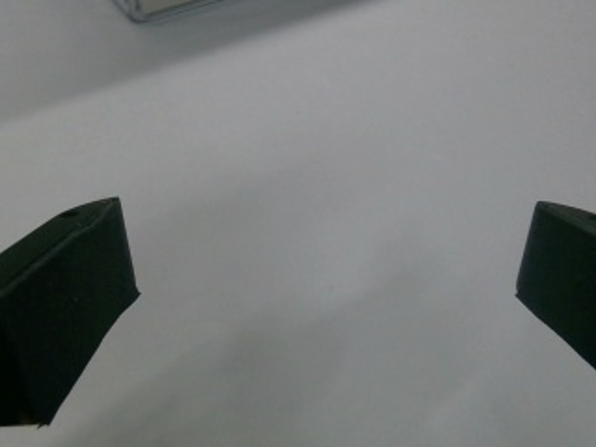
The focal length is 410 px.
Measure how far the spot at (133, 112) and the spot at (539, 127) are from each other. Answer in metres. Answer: Roughly 0.200 metres.
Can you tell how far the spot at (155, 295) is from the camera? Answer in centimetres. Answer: Roughly 14.0 centimetres.
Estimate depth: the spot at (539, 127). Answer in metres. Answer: Roughly 0.203 metres.
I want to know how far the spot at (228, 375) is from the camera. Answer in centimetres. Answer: Roughly 12.6 centimetres.
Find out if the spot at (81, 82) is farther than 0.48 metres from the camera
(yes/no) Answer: No.
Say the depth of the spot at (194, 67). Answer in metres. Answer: Roughly 0.212 metres.
